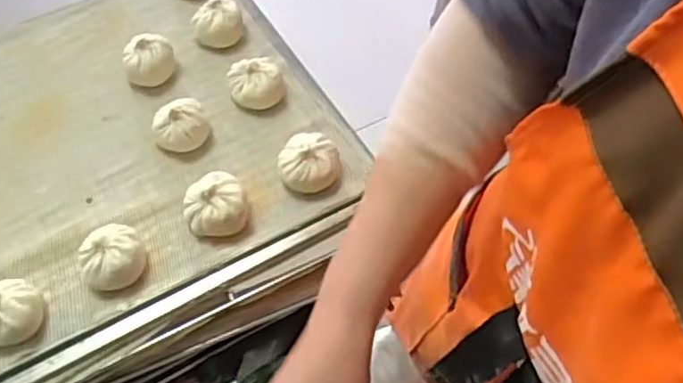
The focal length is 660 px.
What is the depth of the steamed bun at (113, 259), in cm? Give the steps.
Edge pixels: (111, 223), (111, 294)
Physical size ≈ 6.2 cm
Size in the image = 294 - 223 = 71 px
Depth = focal length · physical size / size in the image = 660 · 6.2 / 71 = 57.6 cm
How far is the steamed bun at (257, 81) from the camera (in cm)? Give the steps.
Edge pixels: (227, 84), (286, 84)
Physical size ≈ 6.0 cm
Size in the image = 286 - 227 = 59 px
Depth = focal length · physical size / size in the image = 660 · 6.0 / 59 = 67.1 cm
